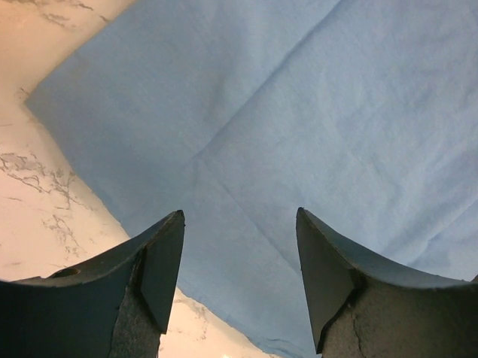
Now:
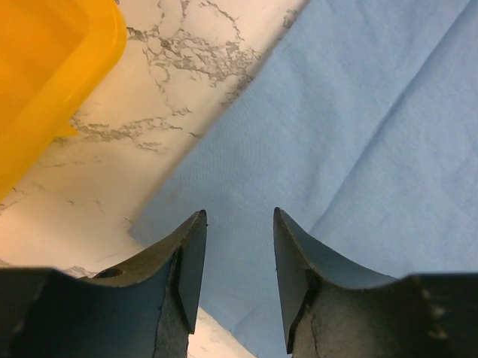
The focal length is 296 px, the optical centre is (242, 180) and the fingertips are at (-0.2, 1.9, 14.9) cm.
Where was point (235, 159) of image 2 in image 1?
[144, 51]
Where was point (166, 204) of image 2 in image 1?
[69, 81]
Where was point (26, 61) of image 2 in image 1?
out of view
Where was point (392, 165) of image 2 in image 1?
[293, 94]
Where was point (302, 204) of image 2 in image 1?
[207, 113]
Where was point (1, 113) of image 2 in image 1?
out of view
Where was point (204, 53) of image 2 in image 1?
out of view
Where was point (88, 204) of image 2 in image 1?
out of view
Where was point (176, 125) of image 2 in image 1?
[86, 5]
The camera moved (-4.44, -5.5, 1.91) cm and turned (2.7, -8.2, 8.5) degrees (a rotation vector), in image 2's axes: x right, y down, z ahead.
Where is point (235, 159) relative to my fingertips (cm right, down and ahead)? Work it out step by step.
Match in image 1: (144, 51)
Lens distortion: small
With the camera's turn undone = (144, 51) rotated by (-2.7, 8.2, -8.5) degrees = (175, 84)
Disparity in y = 84 - 159 = -75 px
Pixels from centre = 84 - 180 = -96 px
Depth = (focal length · move down - pixels from centre · move ahead) / disparity = (296 · (-5.5) - (-96) · 1.91) / (-75) = (-1628 - (-183.36)) / (-75) = -1444.64 / (-75) = 19.3 cm
Right of the camera = (x - centre x) · depth / focal length = (235 - 242) · 19.3 / 296 = -0.5 cm
Down from the camera = (y - centre y) · depth / focal length = (159 - 180) · 19.3 / 296 = -1.4 cm
From the fingertips = (right, down, depth) - fingertips = (-0.5, -1.4, 19.3) - (-0.2, 1.9, 14.9) = (-0.3, -3.3, 4.4) cm
Would closing now pinch that exact spot? no
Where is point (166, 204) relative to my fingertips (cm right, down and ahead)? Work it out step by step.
Match in image 1: (69, 81)
Lens distortion: small
With the camera's turn undone = (69, 81) rotated by (-2.7, 8.2, -8.5) degrees = (113, 124)
Disparity in y = 124 - 204 = -80 px
Pixels from centre = 124 - 180 = -56 px
Depth = (focal length · move down - pixels from centre · move ahead) / disparity = (296 · (-5.5) - (-56) · 1.91) / (-80) = (-1628 - (-106.96)) / (-80) = -1521.04 / (-80) = 19.0 cm
Right of the camera = (x - centre x) · depth / focal length = (166 - 242) · 19.0 / 296 = -4.9 cm
Down from the camera = (y - centre y) · depth / focal length = (204 - 180) · 19.0 / 296 = 1.5 cm
From the fingertips = (right, down, depth) - fingertips = (-4.9, 1.5, 19.0) - (-0.2, 1.9, 14.9) = (-4.7, -0.4, 4.1) cm
Would closing now pinch that exact spot? no
